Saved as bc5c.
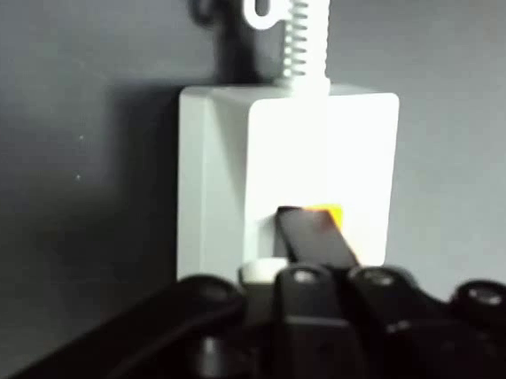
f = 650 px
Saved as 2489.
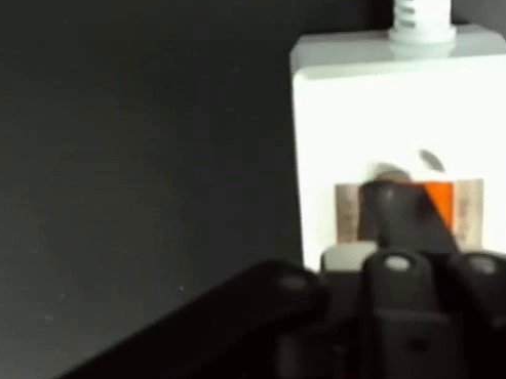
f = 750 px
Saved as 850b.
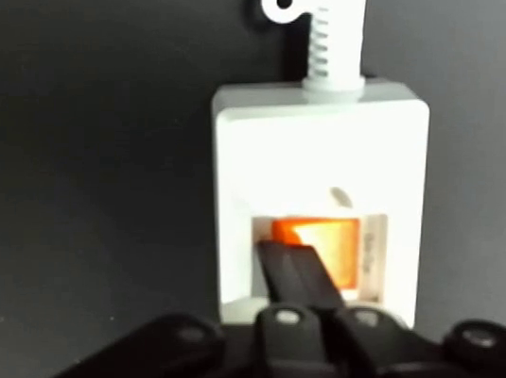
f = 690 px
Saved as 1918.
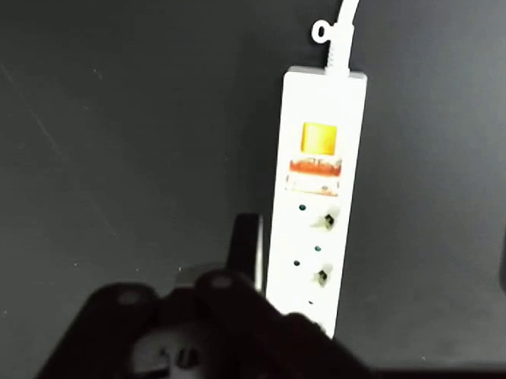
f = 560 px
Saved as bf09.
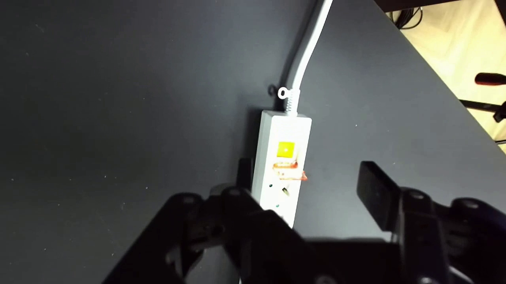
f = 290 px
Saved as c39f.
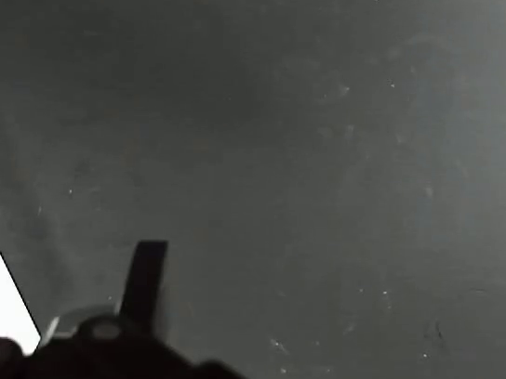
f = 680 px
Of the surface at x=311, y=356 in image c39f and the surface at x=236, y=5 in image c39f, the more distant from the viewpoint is the surface at x=311, y=356 in image c39f.
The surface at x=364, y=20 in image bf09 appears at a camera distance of 356 mm.
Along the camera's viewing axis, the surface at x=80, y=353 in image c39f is 109 mm out.
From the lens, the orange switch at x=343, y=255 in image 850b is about 182 mm away.
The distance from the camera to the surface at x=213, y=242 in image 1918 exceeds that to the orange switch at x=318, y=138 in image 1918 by 77 mm.
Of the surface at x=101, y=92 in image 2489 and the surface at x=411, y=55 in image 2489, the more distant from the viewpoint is the surface at x=101, y=92 in image 2489.
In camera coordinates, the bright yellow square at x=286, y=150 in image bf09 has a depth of 329 mm.
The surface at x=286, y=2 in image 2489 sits 192 mm from the camera.
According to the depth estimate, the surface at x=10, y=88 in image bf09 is 278 mm from the camera.
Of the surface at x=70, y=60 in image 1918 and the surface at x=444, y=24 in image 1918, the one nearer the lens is the surface at x=444, y=24 in image 1918.
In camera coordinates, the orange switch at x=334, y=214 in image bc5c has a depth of 174 mm.
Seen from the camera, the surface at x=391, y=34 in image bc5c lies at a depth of 224 mm.
